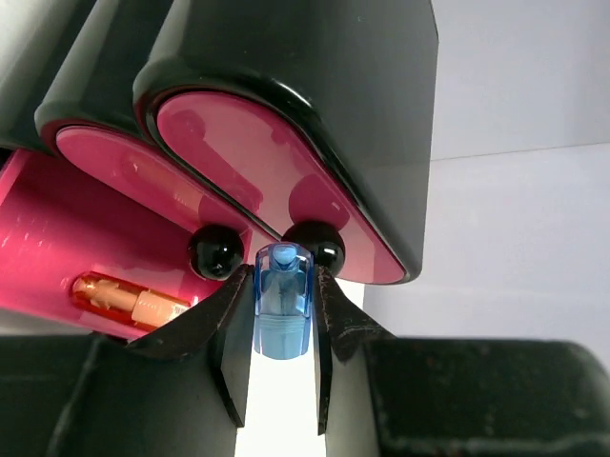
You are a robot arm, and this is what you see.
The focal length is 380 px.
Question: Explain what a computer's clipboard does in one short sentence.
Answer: It temporarily stores copied or cut data so that it can be pasted elsewhere.

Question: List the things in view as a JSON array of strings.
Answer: ["dark gripper fingers", "translucent blue cylindrical object", "dark drawers with pink fronts", "black round knobs", "open pink drawer interior", "orange and peach cylindrical object", "white surface"]

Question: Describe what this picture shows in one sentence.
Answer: A dark two-fingered gripper holds a small translucent blue cylindrical object in front of glossy dark drawers with pink fronts and black round knobs, one of which is open with an orange and peach cylindrical object inside.

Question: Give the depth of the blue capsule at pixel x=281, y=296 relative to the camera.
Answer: The blue capsule at pixel x=281, y=296 lies at roughly 131 millimeters from the camera.

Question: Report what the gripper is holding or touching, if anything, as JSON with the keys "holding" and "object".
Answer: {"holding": true, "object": "small translucent blue cylindrical object"}

